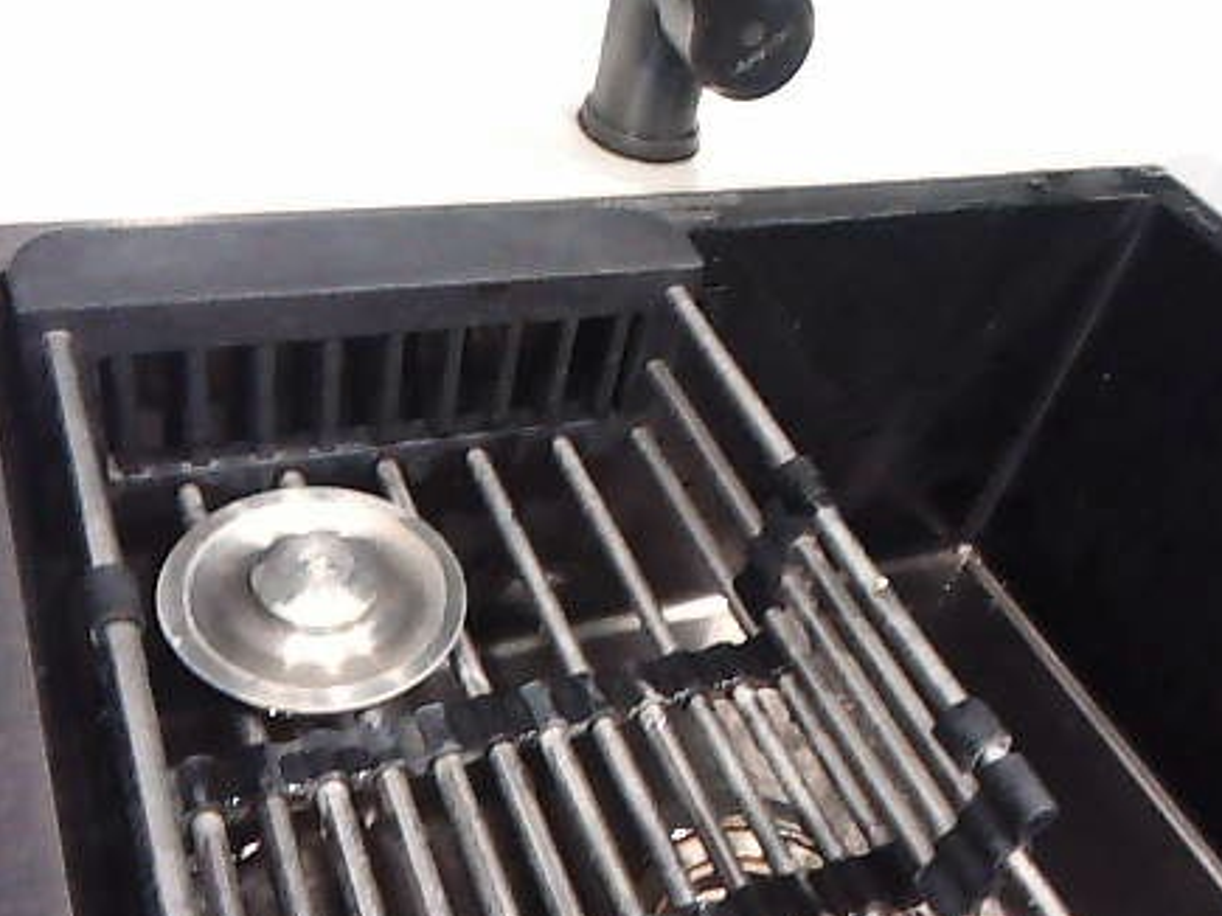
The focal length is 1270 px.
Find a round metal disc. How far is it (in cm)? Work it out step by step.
Pixel: (307, 599)
Opposite edges: (158, 599), (464, 599)
Apparent size = 464 - 158 = 306 px
Actual size ≈ 8.5 cm
Depth = focal length × actual size / apparent size = 1270 × 8.5 / 306 = 35.3 cm
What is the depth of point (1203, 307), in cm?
52.4
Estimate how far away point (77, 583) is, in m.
0.309
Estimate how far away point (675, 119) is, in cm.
47.4
